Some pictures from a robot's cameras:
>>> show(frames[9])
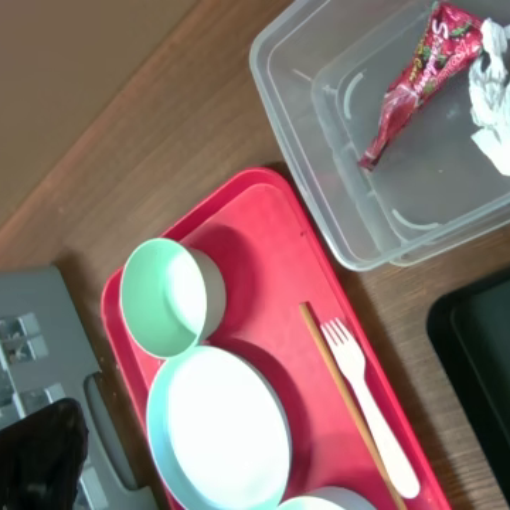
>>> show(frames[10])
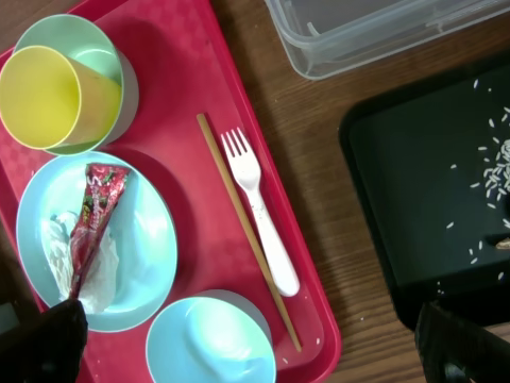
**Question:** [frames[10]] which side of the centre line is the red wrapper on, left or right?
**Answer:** left

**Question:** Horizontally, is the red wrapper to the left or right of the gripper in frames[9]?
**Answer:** right

